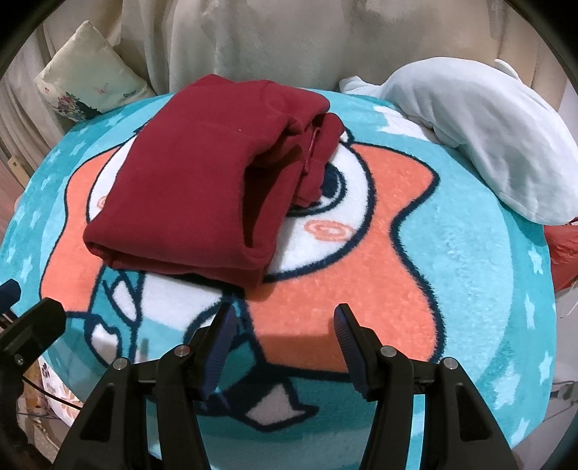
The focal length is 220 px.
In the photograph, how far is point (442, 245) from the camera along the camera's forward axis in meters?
0.17

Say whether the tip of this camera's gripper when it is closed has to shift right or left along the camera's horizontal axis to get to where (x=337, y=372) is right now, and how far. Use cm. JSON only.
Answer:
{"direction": "right", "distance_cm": 3.4}

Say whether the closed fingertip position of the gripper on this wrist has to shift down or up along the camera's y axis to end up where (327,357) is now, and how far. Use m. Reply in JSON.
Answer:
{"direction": "down", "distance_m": 0.036}

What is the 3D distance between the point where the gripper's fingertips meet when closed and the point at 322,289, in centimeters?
3.9

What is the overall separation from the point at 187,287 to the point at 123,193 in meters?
0.09

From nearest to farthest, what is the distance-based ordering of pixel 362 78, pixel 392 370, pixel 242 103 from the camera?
pixel 392 370 → pixel 242 103 → pixel 362 78

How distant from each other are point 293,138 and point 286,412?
0.593ft

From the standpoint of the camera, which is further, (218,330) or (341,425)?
(341,425)

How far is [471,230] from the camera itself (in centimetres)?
17.3

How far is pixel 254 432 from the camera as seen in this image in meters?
0.11

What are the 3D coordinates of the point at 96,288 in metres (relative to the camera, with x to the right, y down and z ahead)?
(-0.183, 0.038, 0.156)

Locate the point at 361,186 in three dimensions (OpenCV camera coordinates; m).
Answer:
(0.074, -0.061, 0.201)

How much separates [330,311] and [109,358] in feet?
0.62

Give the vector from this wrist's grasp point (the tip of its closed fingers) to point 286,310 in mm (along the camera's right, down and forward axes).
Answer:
(0, 5, 22)

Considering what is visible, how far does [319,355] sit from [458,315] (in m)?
0.12

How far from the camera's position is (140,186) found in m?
0.13

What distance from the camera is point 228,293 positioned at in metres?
0.16

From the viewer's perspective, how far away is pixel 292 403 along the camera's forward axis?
0.396 ft

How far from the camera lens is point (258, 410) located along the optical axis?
4.65 inches

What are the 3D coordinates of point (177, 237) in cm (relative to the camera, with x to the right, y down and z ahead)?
(-5.7, -0.6, 10.8)

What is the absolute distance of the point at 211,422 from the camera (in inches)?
4.41

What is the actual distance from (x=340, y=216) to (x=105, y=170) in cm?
32.5

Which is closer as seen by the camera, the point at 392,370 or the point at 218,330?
the point at 392,370

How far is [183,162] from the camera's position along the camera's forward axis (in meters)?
0.12

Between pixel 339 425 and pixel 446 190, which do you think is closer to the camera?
pixel 339 425

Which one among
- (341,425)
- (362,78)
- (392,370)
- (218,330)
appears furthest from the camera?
(362,78)

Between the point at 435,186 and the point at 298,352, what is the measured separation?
0.22 metres
